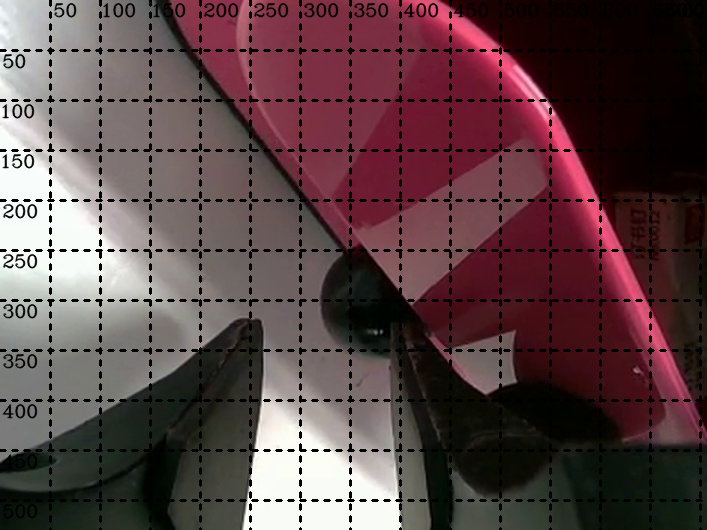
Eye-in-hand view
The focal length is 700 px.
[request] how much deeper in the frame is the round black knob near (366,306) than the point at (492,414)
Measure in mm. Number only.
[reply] 63
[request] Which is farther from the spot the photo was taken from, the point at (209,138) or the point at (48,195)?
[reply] point at (209,138)
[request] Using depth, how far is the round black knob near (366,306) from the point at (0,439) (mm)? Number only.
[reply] 87
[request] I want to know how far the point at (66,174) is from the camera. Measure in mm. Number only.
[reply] 156
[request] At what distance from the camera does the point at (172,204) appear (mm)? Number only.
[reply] 173
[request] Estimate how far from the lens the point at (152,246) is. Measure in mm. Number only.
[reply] 172
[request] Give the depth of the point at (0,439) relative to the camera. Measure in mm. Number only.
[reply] 155
